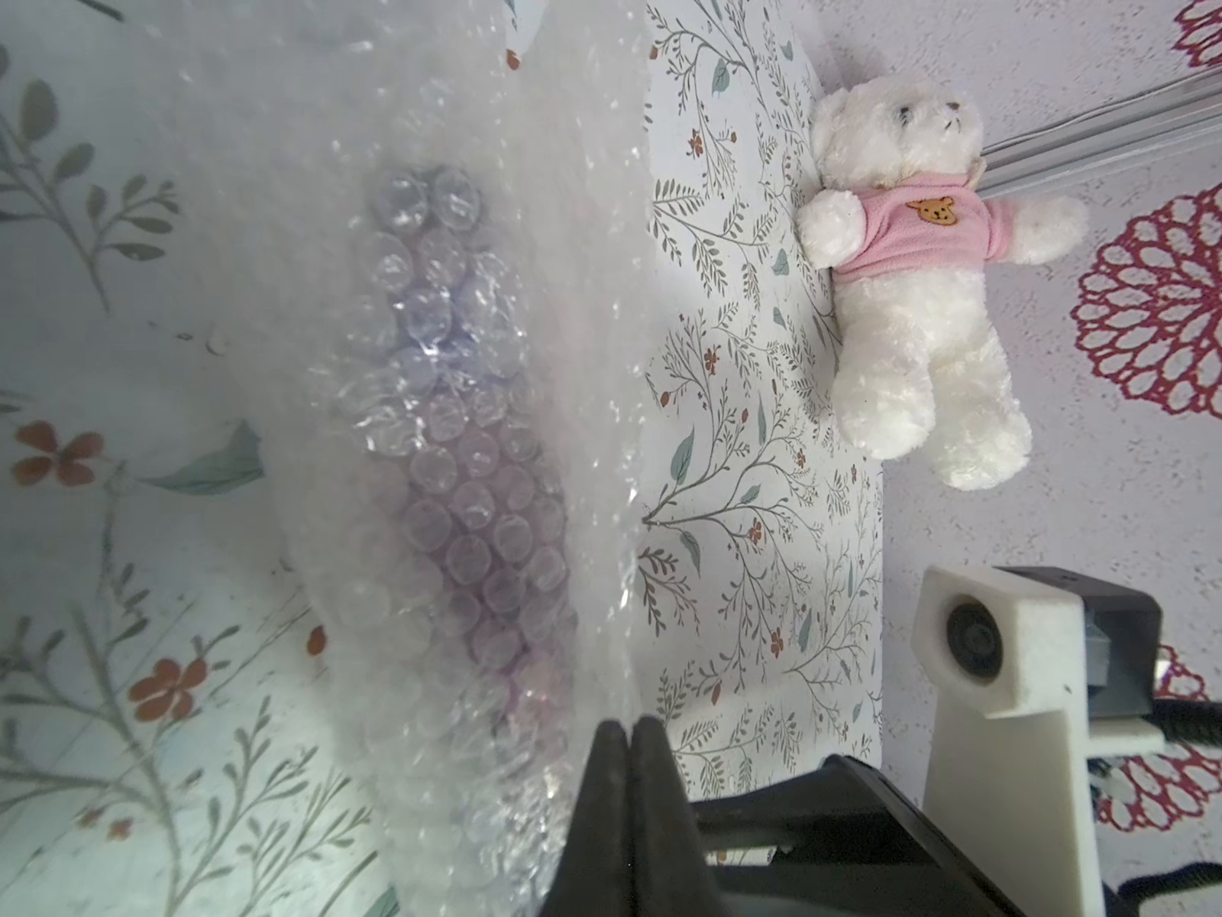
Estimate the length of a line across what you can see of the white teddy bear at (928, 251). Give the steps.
Physical size ≈ 26.6 cm
Opposite edges: (877, 458), (967, 101)
Size in pixels = √((967 − 877)² + (458 − 101)²) = 368 px
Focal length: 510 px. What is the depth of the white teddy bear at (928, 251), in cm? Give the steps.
Depth = focal length × physical size / size in pixels = 510 × 26.6 / 368 = 36.9 cm
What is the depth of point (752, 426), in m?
0.314
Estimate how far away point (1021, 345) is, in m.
0.561
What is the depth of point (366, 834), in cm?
13.7
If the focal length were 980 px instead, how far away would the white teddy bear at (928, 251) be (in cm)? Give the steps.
Depth = focal length × physical size / size in pixels = 980 × 26.6 / 368 = 70.8 cm
